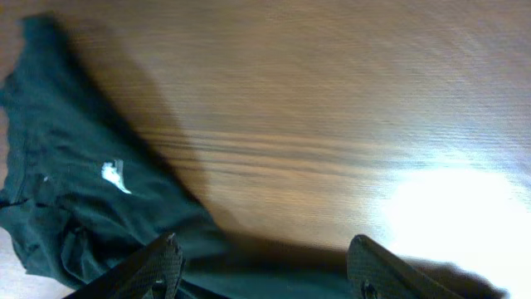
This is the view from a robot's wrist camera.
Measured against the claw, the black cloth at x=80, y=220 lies left.
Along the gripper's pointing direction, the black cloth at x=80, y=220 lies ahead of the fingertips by 15.7 centimetres.
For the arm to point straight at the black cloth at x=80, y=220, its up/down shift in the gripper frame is 11.9 centimetres down.
